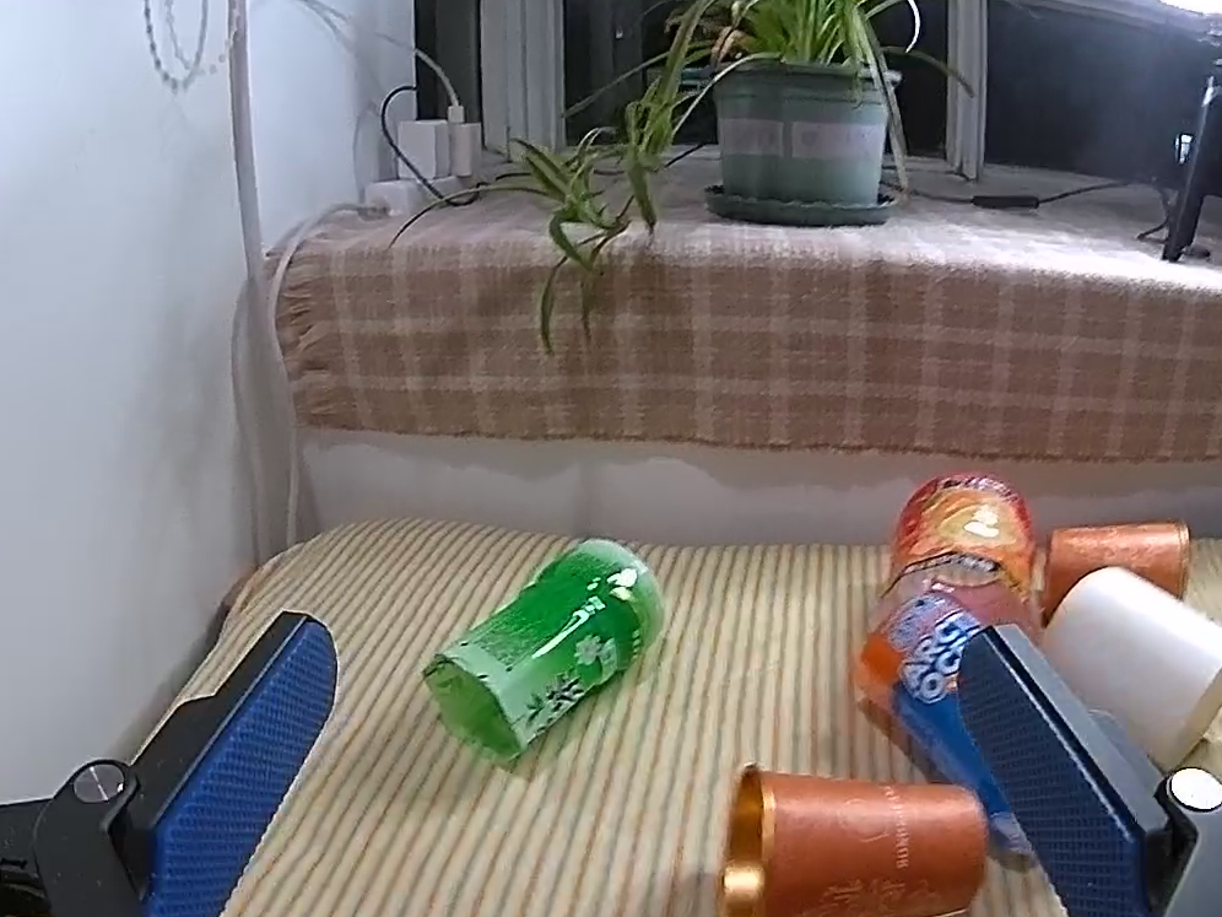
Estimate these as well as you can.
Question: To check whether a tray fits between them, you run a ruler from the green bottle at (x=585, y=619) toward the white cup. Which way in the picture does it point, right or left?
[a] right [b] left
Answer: [a]

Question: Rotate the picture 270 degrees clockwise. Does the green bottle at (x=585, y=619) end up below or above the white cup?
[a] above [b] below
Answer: [b]

